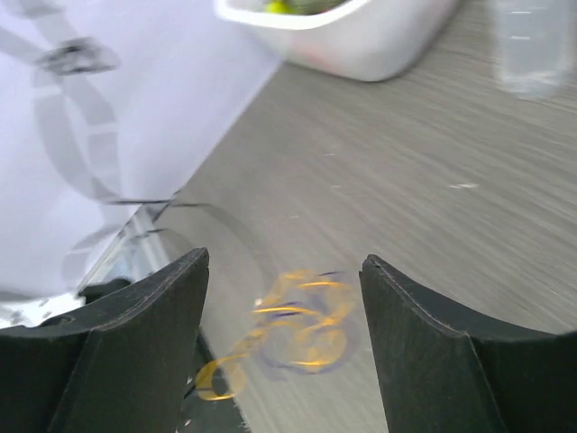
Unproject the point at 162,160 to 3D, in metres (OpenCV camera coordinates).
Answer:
(-0.256, -0.113, 0.709)

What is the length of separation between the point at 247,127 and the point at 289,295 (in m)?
0.328

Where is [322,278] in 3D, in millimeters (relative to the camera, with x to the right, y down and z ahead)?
(40, 76, 435)

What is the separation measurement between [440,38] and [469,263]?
30.9cm

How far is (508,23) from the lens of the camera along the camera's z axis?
1.014 ft

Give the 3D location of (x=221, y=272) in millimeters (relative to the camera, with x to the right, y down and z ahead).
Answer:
(-104, 86, 537)

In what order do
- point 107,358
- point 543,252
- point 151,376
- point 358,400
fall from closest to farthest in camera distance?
point 107,358, point 151,376, point 543,252, point 358,400

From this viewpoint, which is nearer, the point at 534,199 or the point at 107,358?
the point at 107,358

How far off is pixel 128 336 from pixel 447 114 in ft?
1.431

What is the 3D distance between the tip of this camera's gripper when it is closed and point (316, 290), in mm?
295

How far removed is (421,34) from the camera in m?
0.443

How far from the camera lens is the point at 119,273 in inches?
27.38

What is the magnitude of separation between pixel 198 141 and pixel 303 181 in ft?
1.033

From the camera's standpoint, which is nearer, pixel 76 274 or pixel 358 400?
pixel 358 400

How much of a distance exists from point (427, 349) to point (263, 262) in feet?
1.397

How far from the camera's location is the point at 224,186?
2.005ft

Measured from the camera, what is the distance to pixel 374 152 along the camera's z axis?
0.459 meters

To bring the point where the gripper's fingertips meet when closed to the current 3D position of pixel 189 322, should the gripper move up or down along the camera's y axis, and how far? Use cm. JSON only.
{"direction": "down", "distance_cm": 1.9}

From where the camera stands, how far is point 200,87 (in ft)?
2.187

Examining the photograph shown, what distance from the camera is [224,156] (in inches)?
25.30

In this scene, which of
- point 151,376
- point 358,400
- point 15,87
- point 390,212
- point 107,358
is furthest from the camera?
point 15,87

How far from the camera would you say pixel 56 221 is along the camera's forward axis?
66.7cm

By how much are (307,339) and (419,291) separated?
0.340 m

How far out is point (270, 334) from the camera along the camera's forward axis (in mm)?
448

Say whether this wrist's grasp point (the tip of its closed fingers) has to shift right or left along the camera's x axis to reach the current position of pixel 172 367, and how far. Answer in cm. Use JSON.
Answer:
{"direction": "left", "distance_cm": 3.3}

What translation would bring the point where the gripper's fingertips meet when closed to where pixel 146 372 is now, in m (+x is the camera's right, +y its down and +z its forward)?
(-0.033, 0.021, -0.063)

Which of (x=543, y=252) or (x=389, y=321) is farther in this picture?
(x=543, y=252)
